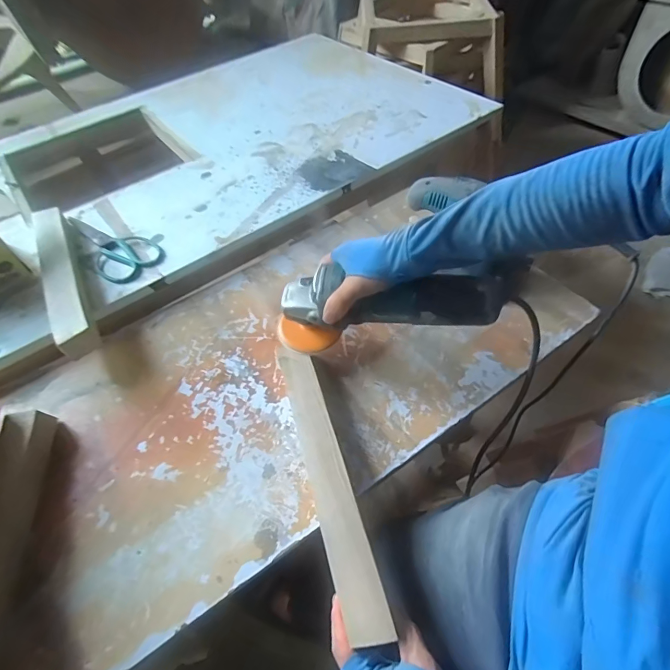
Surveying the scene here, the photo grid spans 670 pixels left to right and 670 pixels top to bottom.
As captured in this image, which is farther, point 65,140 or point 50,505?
point 65,140

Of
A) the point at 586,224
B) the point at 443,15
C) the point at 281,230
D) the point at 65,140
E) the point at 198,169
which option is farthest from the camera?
the point at 443,15

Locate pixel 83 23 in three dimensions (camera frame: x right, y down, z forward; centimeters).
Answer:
(-107.7, -133.3, 171.0)

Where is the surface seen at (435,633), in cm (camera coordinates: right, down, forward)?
(10.1, 29.7, 39.9)

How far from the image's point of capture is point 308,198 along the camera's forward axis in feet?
2.527

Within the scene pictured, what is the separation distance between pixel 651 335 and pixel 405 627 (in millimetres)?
1565

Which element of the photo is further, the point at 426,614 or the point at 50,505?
the point at 50,505

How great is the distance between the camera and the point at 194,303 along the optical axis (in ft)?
2.244

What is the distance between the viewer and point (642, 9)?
76.32 inches

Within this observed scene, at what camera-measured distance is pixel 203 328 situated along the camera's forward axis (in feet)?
2.120

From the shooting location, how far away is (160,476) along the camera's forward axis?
0.505 meters

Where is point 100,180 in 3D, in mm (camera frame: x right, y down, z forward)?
(-691, -457, 1180)

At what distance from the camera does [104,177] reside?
118.7cm

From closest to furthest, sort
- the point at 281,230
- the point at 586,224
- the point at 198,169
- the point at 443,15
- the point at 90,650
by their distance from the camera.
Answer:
the point at 586,224 → the point at 90,650 → the point at 281,230 → the point at 198,169 → the point at 443,15

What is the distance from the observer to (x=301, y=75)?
110.1cm

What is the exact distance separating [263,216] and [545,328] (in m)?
0.518

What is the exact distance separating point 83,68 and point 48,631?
7.947 ft

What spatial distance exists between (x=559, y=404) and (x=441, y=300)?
1.010 meters

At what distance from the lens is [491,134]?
1596 millimetres

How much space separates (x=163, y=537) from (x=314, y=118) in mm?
923

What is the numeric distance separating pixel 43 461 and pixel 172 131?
31.56 inches

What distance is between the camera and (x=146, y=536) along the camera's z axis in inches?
18.23

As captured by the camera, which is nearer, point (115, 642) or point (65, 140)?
point (115, 642)
